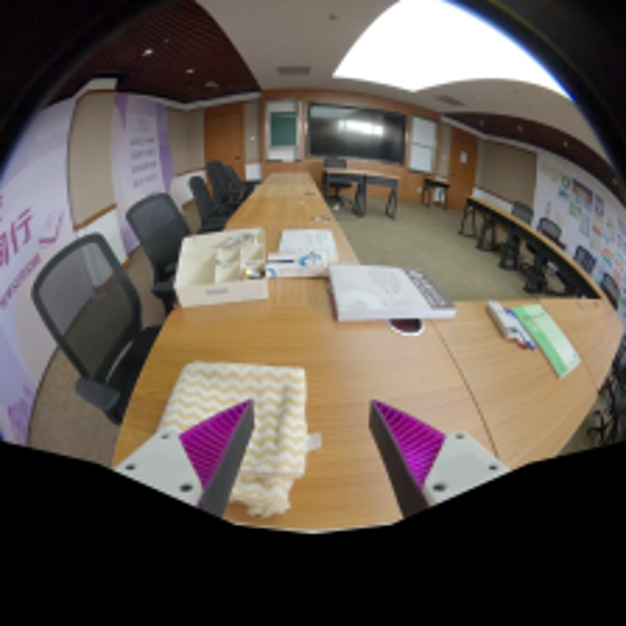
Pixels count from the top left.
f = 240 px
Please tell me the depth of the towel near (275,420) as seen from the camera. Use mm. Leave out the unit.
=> 284
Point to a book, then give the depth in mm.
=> (387,292), 541 mm
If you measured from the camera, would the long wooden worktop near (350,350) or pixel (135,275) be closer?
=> long wooden worktop near (350,350)
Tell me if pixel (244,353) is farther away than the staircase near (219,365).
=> Staircase not found.
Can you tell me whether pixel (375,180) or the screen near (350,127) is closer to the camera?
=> pixel (375,180)
